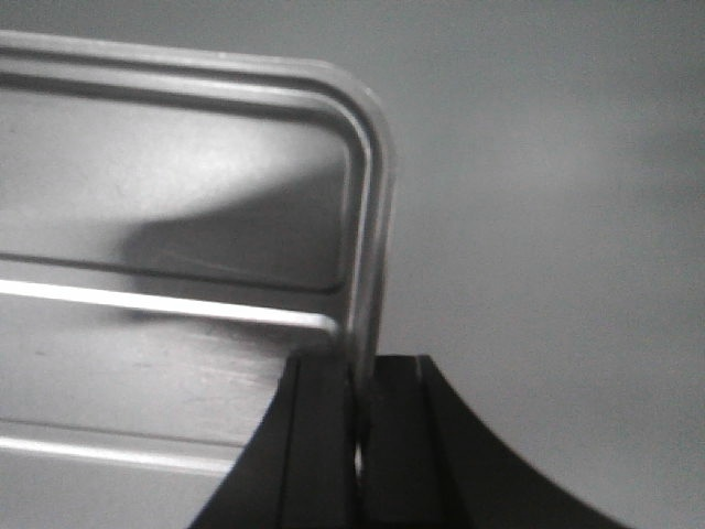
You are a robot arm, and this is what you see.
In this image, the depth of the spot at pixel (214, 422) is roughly 14.0 cm.
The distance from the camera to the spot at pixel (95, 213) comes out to 12.7 cm.
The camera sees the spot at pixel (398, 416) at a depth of 9.3 cm.
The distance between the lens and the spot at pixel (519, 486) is 7.0 cm.
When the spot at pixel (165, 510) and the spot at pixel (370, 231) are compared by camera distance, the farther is the spot at pixel (165, 510).
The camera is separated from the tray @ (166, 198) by 12.4 cm.
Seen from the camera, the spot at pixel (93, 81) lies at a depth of 11.6 cm.
